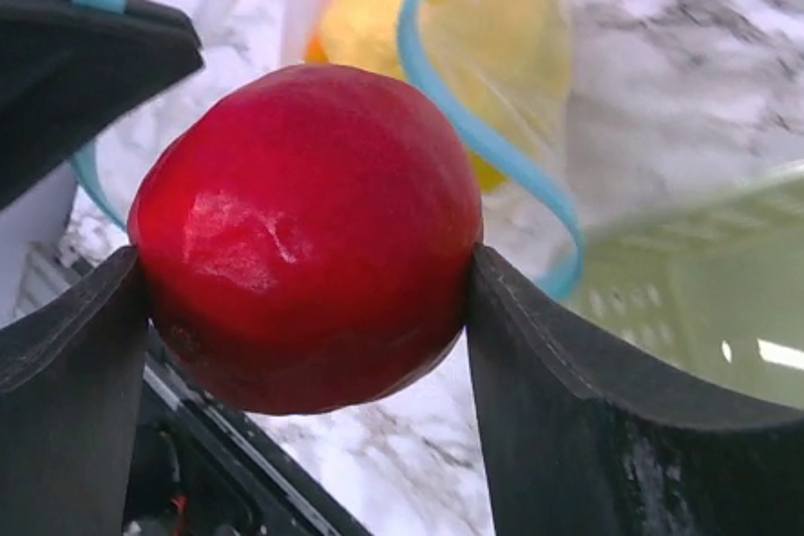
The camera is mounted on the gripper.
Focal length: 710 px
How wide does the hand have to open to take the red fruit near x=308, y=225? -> Approx. 6 cm
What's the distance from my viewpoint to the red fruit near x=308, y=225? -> Approx. 12 cm
